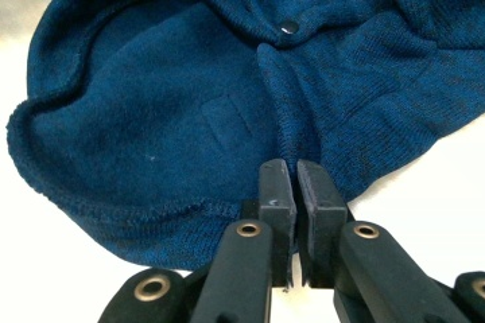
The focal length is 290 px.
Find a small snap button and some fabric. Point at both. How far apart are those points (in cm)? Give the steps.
Small snap button: at (290, 26), depth ≈ 18.3 cm
Fabric: at (182, 93), depth ≈ 16.9 cm
Difference across the image ≈ 7.8 cm
Depth difference = 18.3 − 16.9 = 1.4 cm
Total distance = √(difference across the image² + depth difference²) = √(7.8² + 1.4²) = 7.9 cm
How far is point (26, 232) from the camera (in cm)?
14.8
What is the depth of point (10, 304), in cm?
13.3
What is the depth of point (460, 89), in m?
0.160
